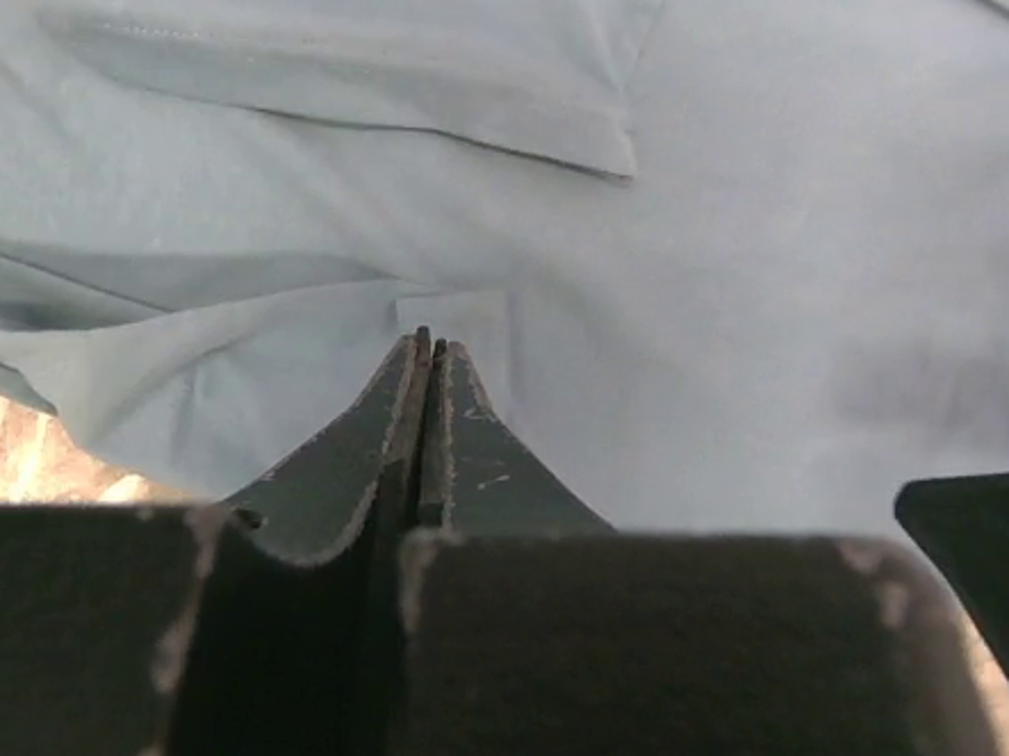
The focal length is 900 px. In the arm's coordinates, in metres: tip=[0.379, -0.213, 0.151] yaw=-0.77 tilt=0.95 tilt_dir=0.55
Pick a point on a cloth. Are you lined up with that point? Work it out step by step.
Cloth: pixel (887, 244)
Where the gripper would land if it went straight down: (314, 318)
Gap right in the picture ≈ 0.218 m
Gap up in the picture ≈ 0.027 m
Picture right, in the arm's axes = (cos(yaw), sin(yaw)) = (cos(-0.77), sin(-0.77)) = (0.718, -0.696)
Picture up, in the arm's axes = (-sin(yaw), cos(yaw)) = (0.696, 0.718)
Move = gap right × picture right + gap up × picture up = 0.218 × (0.718, -0.696) + 0.027 × (0.696, 0.718) = (0.175, -0.132) m
New position = tip + move = (0.379, -0.213) + (0.175, -0.132) = (0.554, -0.345) m
Length of the move = √(0.175² + (-0.132)²) = 0.219 m
Lined up (within 0.02 m)? 0.219 ≥ 0.02, so no
